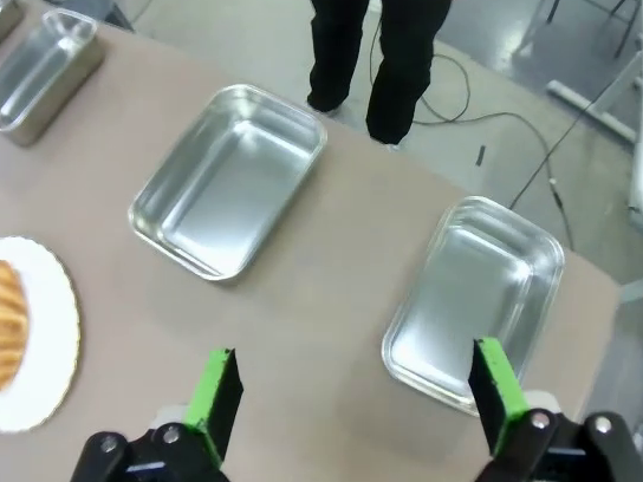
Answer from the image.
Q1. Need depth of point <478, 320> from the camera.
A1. 40.8 cm

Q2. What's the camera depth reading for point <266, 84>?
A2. 159.0 cm

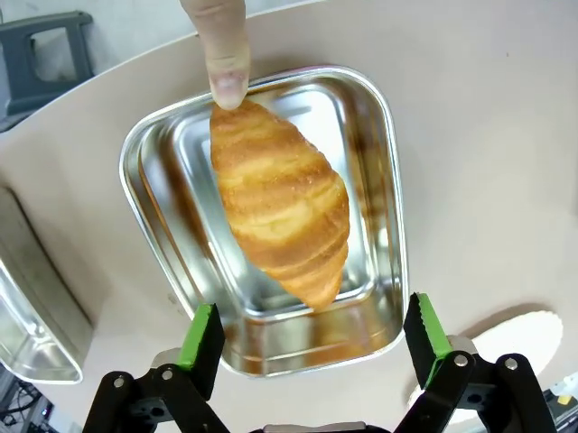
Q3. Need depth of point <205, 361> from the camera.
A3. 10.9 cm

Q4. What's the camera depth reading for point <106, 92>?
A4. 17.1 cm

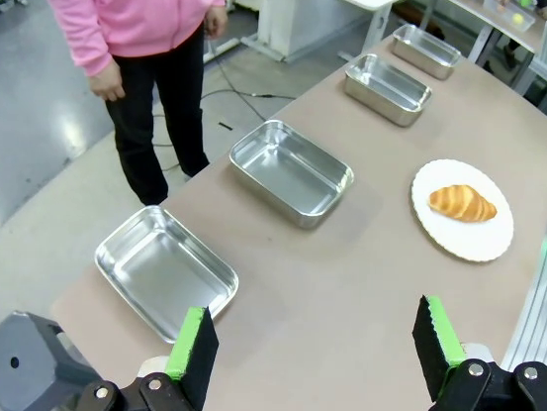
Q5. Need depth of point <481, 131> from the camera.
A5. 75.6 cm

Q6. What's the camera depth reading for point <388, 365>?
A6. 45.4 cm

